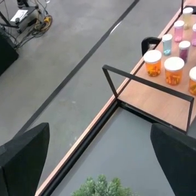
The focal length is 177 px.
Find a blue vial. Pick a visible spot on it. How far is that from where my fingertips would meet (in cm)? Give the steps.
Where the fingertips would meet: at (101, 130), depth ≈ 11.0 cm
Blue vial: at (166, 42), depth ≈ 50.0 cm
Forward = object depth - fingertip depth = 50.0 - 11.0 = 39.0 cm
Right of the fingertips ≈ 22.2 cm
Down from the fingertips ≈ -18.3 cm
Distance = √(forward² + right² + down²) = √(39.0² + 22.2² + (-18.3)²) = 48.5 cm
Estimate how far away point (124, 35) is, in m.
2.047
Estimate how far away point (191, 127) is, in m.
0.441
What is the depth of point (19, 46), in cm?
277.4
